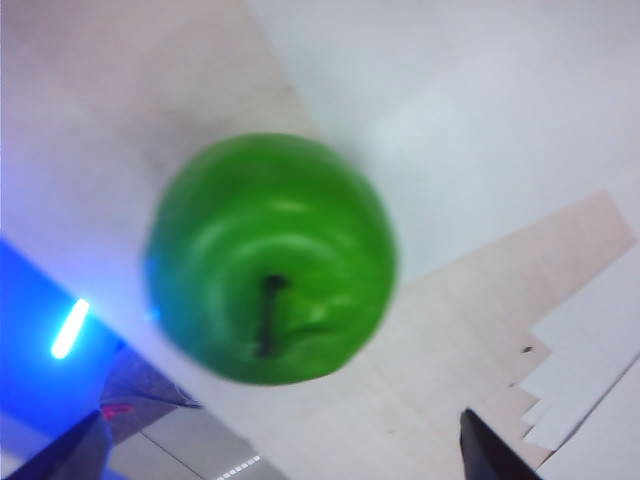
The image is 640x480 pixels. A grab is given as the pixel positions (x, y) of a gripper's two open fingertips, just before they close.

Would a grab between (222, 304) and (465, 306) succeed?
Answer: No

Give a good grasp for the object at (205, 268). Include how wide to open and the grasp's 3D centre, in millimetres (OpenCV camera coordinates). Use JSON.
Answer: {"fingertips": [[127, 245], [408, 249]], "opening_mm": 90, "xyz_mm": [-17, 3, 147]}

